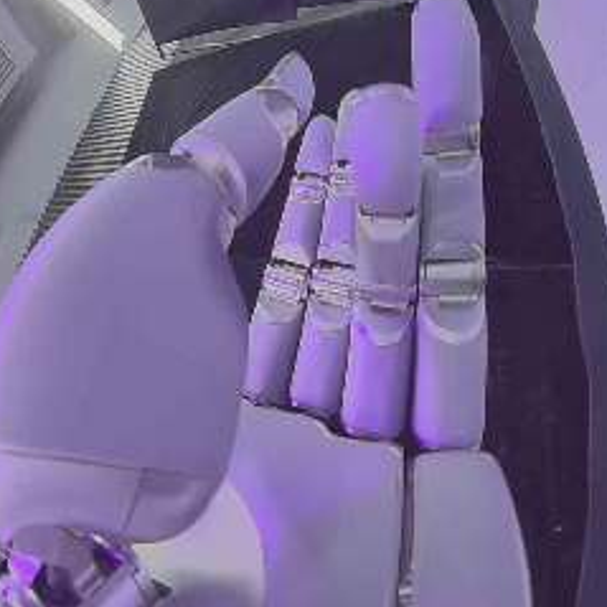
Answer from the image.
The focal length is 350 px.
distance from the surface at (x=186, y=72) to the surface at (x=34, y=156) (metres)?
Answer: 0.97 metres
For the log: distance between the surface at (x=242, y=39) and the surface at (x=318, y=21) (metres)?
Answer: 0.34 metres
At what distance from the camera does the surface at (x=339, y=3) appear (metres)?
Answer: 1.22 metres
